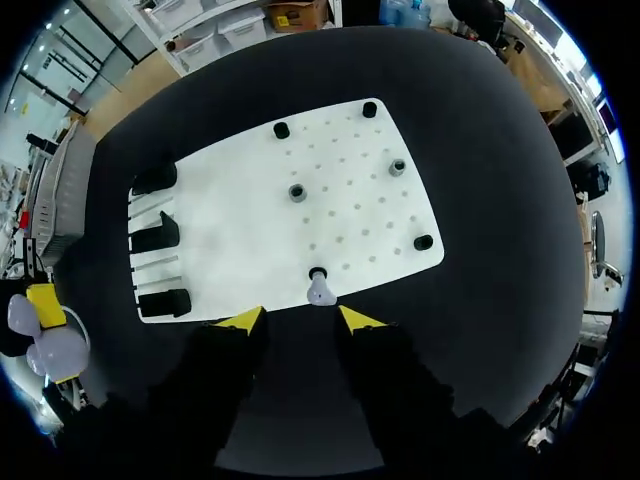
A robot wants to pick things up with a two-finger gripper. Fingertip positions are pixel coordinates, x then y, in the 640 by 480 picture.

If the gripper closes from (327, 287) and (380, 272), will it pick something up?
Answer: No

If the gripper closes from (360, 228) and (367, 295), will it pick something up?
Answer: No

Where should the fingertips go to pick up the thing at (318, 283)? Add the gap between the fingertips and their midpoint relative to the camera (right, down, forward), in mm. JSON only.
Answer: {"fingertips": [[294, 290], [349, 278]], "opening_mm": 38, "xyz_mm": [9, 35, 140]}

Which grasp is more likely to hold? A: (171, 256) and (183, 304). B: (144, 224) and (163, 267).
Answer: B

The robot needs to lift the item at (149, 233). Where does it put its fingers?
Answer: [[157, 207], [164, 275]]

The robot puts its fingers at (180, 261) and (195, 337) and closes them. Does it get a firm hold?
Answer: Yes

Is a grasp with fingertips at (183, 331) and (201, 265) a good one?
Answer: Yes

